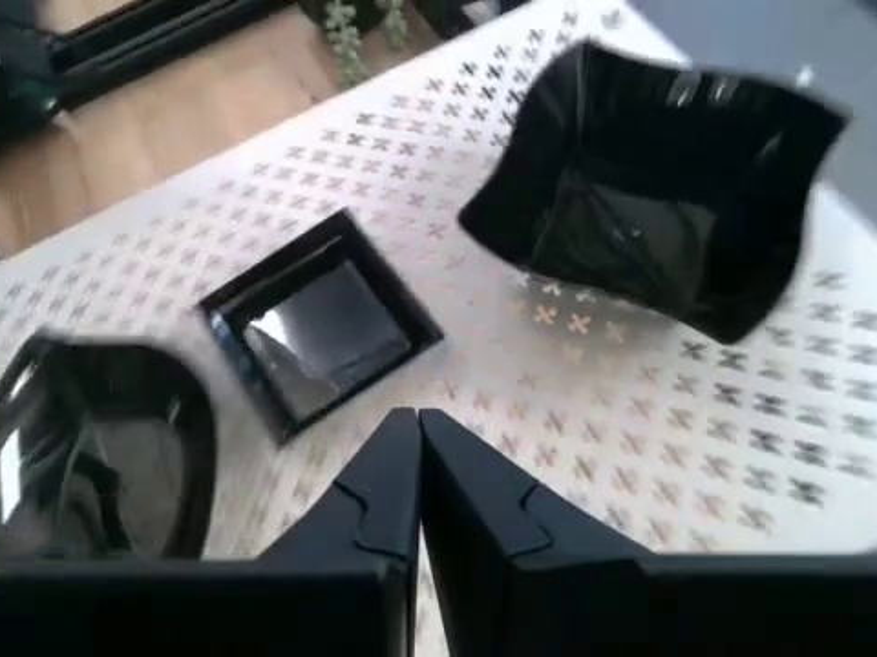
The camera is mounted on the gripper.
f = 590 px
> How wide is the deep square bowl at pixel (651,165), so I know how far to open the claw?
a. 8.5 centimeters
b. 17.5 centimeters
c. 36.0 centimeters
a. 8.5 centimeters
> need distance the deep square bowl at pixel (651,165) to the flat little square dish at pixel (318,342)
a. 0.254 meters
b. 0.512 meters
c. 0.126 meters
c. 0.126 meters
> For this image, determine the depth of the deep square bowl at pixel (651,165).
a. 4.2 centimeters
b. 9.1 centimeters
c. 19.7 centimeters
c. 19.7 centimeters
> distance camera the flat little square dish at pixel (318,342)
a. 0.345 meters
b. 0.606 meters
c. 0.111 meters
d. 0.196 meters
d. 0.196 meters
